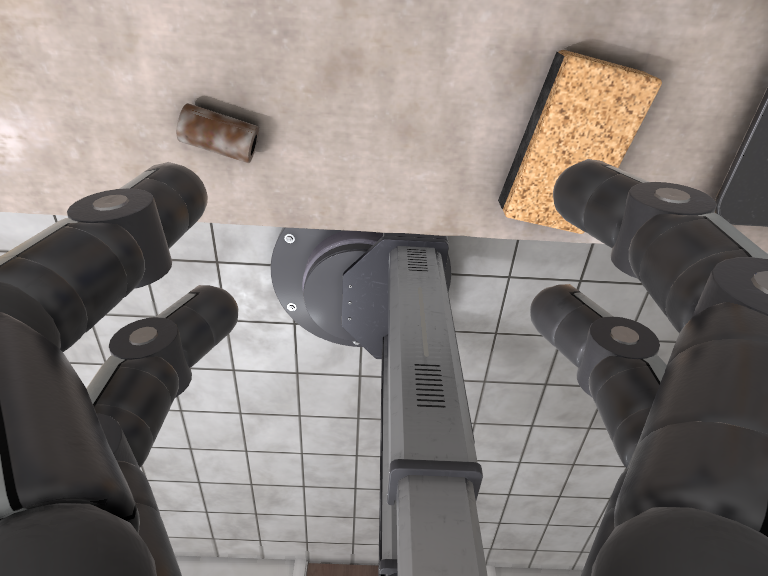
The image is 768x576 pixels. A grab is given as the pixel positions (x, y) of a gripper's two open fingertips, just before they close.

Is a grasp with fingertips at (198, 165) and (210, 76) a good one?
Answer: Yes

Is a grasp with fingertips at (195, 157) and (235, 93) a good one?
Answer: Yes

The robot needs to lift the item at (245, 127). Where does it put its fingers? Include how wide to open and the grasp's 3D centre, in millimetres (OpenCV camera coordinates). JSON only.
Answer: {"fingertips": [[217, 160], [227, 95]], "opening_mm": 47, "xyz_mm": [-112, -110, 343]}

